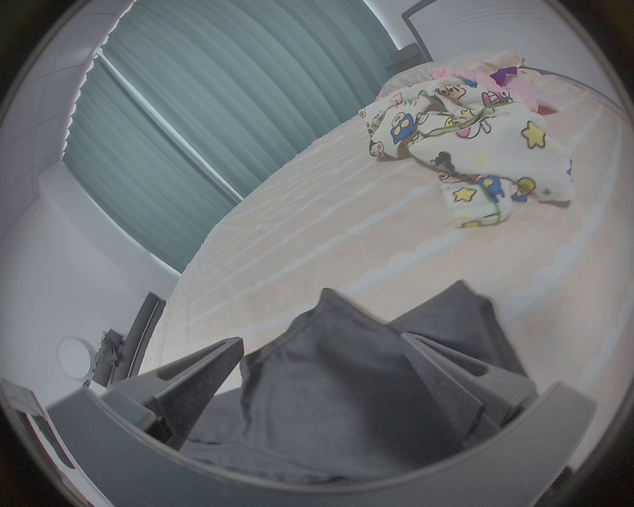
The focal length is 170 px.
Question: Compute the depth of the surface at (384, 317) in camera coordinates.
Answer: I'd say 124 mm.

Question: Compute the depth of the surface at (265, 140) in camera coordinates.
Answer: I'd say 1179 mm.

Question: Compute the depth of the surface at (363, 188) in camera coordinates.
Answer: I'd say 258 mm.

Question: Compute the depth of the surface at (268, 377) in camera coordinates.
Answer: I'd say 140 mm.

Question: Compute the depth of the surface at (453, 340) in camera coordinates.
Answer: I'd say 77 mm.

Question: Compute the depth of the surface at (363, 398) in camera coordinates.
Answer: I'd say 85 mm.

